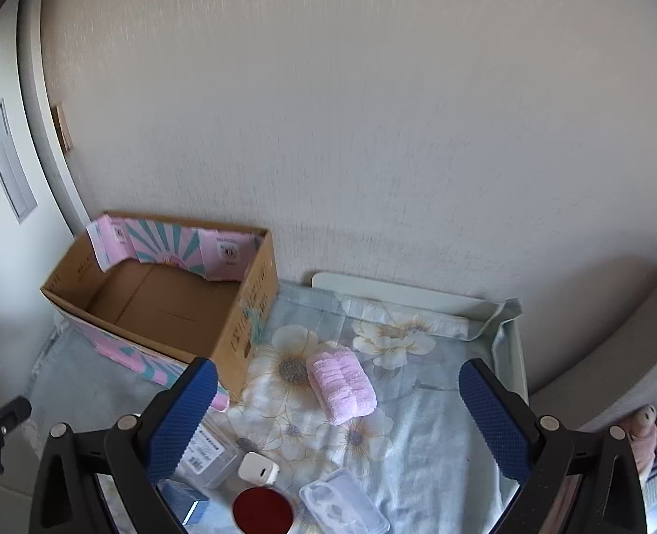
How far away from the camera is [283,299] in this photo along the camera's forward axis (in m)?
0.369

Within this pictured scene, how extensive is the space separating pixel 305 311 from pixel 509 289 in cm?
26.0

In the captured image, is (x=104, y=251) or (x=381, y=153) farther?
(x=104, y=251)

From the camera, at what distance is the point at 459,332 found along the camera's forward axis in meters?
0.330

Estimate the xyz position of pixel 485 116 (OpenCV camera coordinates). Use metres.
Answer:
(0.130, -0.127, 0.189)

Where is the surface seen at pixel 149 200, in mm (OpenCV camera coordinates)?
(-250, -94, 338)

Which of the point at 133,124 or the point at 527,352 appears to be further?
the point at 527,352

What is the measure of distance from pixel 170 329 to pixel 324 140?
287mm

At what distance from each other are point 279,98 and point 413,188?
15.3 centimetres

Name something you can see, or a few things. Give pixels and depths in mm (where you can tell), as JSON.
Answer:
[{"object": "floral blue cloth", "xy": [430, 428], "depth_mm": 252}, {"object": "grey cushion", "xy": [640, 334]}, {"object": "pink plush toy", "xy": [643, 432]}, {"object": "red-lidded jar", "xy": [263, 513], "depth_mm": 166}, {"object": "clear phone case", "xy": [344, 514]}, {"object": "white charger", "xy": [258, 468], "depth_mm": 199}]

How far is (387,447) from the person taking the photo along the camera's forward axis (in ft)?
0.786

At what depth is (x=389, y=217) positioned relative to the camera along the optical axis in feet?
0.952

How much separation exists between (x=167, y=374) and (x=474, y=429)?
1.058 feet

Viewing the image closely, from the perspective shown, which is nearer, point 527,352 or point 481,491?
point 481,491

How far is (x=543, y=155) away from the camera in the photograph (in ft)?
0.623

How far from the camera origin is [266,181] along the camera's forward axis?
0.958 feet

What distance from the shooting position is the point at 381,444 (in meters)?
0.242

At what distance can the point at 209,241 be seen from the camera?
33.4 cm
